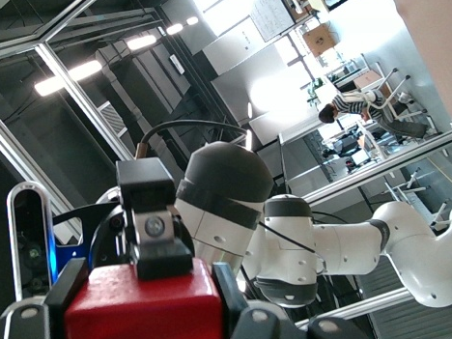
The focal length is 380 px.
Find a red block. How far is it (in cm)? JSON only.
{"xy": [129, 325], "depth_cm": 11.8}
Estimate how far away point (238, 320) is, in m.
0.118
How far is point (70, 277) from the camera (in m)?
0.138
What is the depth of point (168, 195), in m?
0.154
